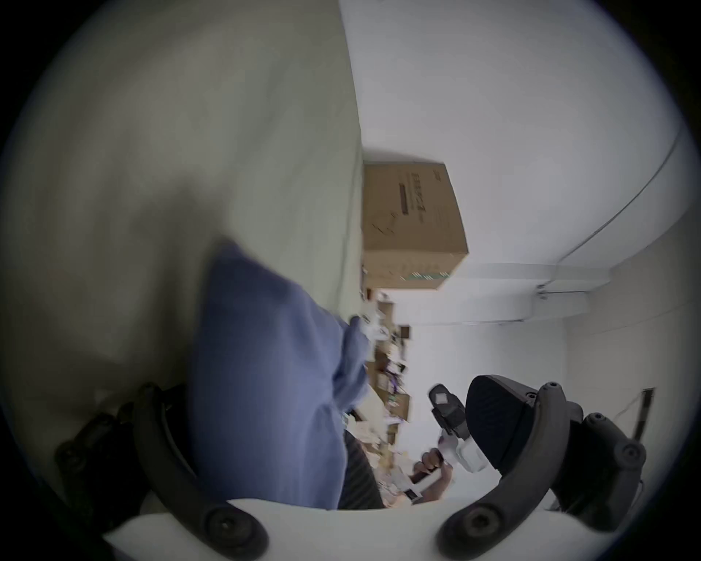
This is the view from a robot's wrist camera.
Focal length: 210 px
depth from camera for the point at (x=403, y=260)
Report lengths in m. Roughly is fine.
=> 0.93 meters
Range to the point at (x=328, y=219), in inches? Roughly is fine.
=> 11 inches
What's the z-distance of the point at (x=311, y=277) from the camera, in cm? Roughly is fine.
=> 20 centimeters
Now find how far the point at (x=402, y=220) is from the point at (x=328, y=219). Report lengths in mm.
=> 734 millimeters
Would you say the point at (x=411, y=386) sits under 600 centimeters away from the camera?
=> Yes
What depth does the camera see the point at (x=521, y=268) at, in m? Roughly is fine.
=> 2.18 meters
